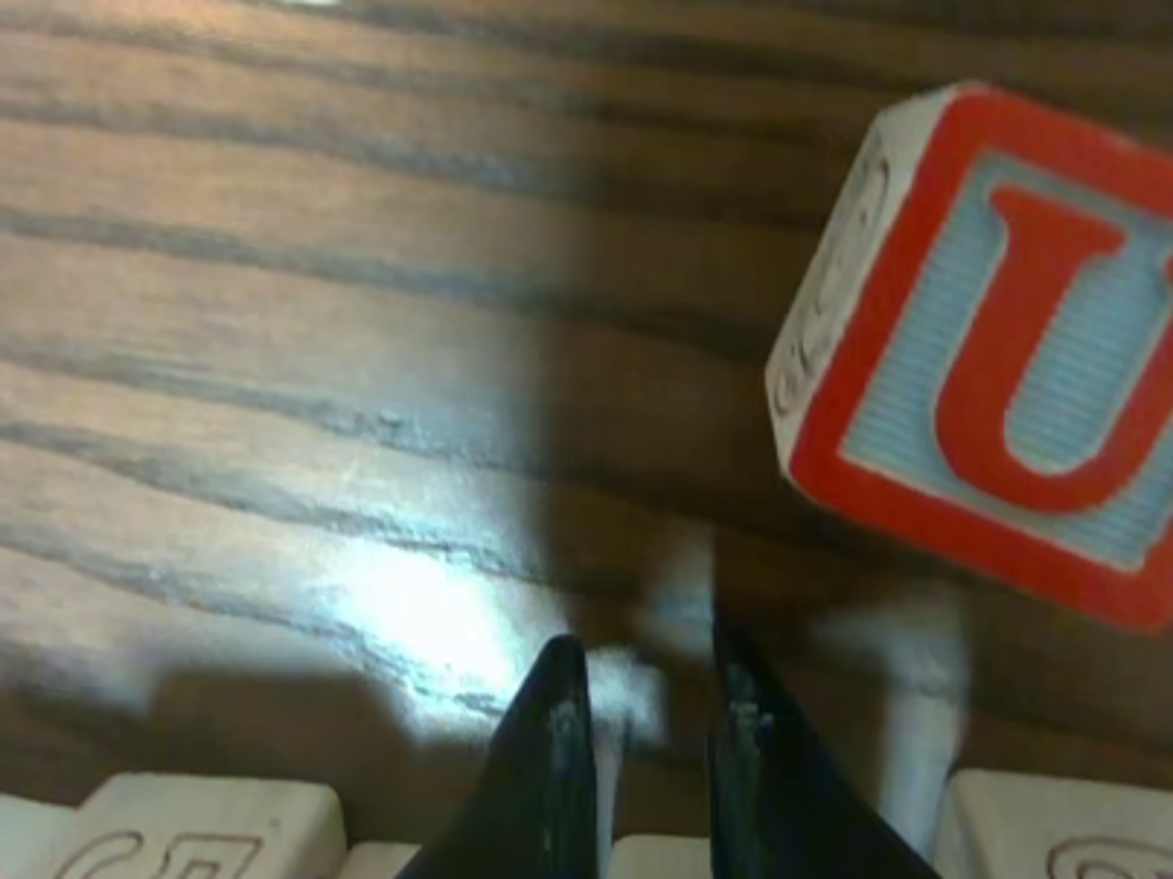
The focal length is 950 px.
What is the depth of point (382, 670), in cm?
10.8
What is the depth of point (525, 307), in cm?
9.7
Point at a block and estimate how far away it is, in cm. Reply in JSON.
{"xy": [1075, 312], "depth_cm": 6.2}
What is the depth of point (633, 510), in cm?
10.1
